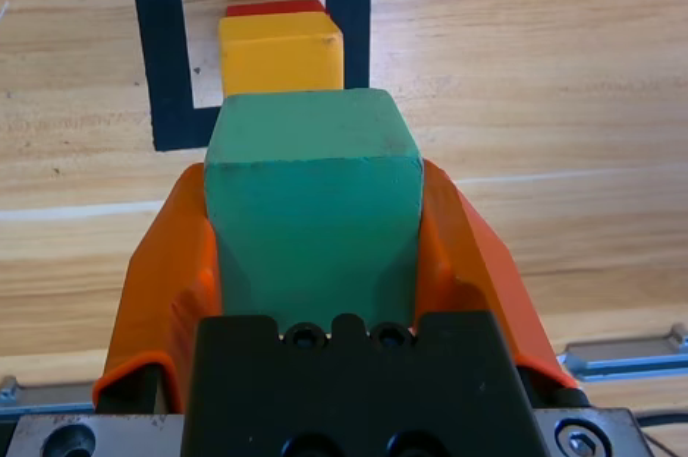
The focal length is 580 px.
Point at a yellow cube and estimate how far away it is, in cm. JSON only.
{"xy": [276, 50], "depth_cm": 17.8}
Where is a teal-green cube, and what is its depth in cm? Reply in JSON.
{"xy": [314, 173], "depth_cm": 11.2}
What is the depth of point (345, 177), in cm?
11.2
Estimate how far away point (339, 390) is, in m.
0.070
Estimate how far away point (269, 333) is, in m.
0.079
